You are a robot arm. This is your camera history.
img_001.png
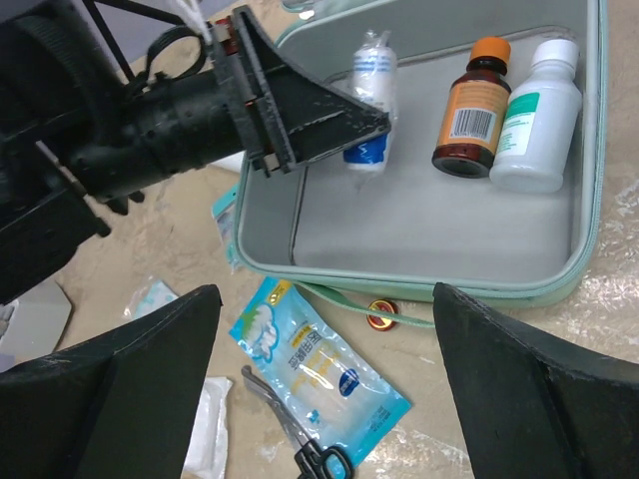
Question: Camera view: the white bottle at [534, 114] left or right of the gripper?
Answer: Right.

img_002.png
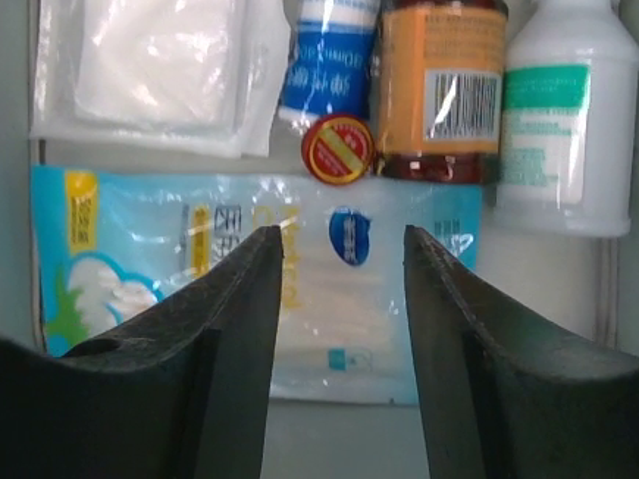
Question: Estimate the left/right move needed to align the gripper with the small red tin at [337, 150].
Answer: 0.2 centimetres left.

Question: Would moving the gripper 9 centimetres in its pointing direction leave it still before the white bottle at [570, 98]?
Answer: No.

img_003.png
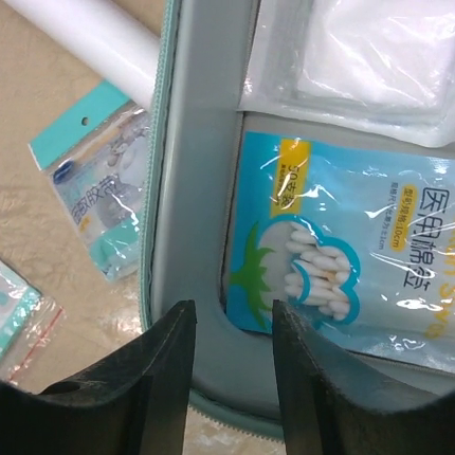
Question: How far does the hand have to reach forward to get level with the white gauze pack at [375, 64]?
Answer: 9.6 centimetres.

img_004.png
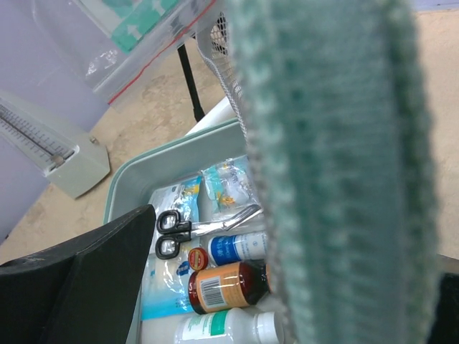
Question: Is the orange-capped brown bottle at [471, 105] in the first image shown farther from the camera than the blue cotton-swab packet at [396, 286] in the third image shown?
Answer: Yes.

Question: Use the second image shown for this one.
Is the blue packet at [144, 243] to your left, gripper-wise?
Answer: Yes.

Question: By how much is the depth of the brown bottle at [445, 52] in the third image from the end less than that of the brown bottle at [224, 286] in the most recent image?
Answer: 8.5 centimetres.

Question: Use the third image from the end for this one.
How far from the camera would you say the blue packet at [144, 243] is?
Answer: 22.1 centimetres.

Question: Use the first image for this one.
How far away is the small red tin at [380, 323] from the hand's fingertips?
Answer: 18.4 centimetres.

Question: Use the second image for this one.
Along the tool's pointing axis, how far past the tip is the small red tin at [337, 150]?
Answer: 5.3 centimetres.

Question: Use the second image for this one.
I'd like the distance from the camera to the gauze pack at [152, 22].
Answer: 22.2 centimetres.

